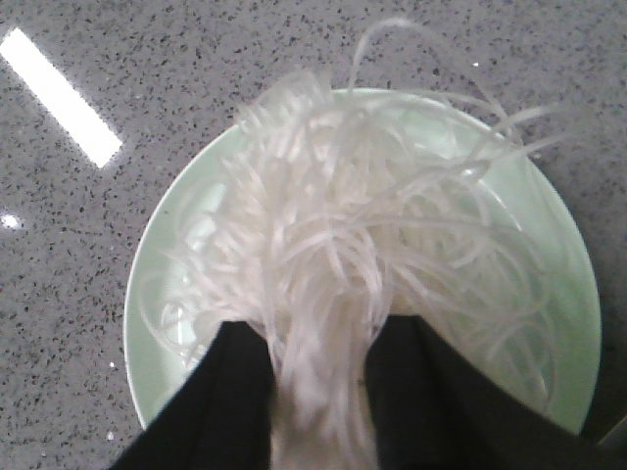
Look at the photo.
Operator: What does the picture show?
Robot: A dark gripper is at a tangle of thin, whitish noodle-like strands on a round pale green dish, which sits on a speckled gray surface.
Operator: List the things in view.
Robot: Whitish noodle-like strands, a round pale green dish, dark gripper fingers and a speckled gray surface.
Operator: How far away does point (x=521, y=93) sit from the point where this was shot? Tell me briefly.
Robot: 21.0 cm.
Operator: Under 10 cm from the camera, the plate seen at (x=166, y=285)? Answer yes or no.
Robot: no
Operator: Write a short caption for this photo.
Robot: A gripper at a heap of pale, noodle-like strands on a light green dish.
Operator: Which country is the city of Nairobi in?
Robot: Kenya
